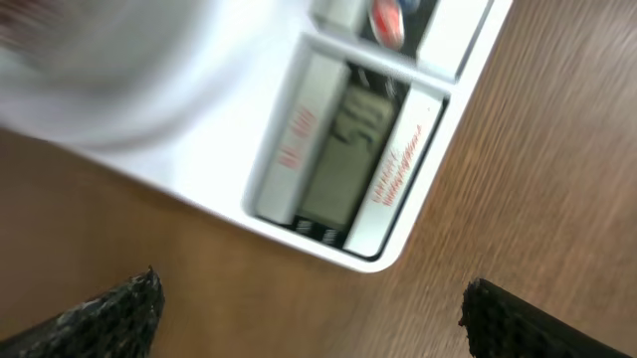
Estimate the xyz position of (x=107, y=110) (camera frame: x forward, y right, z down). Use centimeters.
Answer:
(11.4, -7.5, -2.5)

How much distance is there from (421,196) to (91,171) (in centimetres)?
16.0

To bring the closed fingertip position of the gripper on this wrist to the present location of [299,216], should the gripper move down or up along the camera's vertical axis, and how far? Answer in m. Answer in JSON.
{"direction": "up", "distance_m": 0.020}

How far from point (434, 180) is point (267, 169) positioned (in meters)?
0.07

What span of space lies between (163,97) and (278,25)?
0.05m

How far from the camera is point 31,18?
0.10 metres

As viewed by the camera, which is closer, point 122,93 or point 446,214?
point 122,93

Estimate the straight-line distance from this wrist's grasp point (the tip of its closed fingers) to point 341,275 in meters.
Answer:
0.05

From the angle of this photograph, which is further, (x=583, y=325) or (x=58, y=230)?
(x=58, y=230)

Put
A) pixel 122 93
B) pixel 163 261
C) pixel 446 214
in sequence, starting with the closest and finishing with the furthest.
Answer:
pixel 122 93 < pixel 446 214 < pixel 163 261

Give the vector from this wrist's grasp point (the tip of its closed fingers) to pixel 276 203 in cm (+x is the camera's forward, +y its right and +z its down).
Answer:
(2.8, -1.5, -2.5)

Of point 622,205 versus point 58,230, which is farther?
point 58,230

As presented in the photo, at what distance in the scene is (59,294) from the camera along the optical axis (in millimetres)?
172

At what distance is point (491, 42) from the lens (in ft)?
0.37

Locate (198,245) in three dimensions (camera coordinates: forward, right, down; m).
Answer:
(0.154, -0.058, 0.031)

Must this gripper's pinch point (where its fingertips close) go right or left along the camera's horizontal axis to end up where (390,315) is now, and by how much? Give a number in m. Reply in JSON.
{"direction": "right", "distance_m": 0.032}

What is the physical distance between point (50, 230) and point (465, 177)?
0.21 m

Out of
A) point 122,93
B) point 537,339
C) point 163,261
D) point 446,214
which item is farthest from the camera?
point 163,261

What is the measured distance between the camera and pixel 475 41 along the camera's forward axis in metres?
0.11

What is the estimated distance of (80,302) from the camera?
170 millimetres

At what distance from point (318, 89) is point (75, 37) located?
0.08 metres

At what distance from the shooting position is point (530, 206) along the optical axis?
129 millimetres

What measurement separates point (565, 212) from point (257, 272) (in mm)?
132

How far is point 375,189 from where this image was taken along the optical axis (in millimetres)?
122

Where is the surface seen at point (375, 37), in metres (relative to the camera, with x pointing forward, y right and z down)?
(0.116, 0.020, -0.051)

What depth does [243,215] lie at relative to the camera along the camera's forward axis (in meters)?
0.12

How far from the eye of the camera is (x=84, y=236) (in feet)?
0.55
